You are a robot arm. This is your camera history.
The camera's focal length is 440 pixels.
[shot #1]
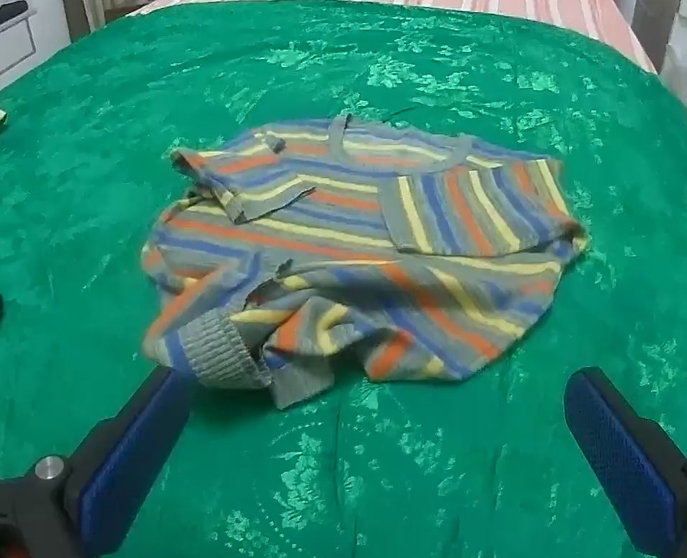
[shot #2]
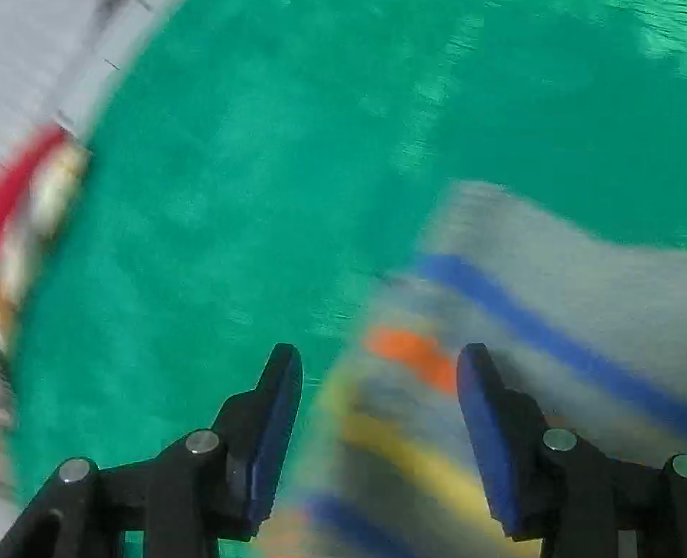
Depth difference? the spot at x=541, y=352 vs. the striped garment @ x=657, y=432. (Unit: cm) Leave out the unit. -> 2.7
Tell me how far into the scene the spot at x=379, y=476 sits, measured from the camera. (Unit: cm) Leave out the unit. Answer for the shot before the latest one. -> 26.5
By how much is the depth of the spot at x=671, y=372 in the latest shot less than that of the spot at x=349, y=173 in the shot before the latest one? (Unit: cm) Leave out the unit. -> 38.8
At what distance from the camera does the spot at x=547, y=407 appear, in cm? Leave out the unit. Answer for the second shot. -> 10.0
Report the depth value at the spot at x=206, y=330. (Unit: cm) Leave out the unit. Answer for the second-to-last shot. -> 26.0
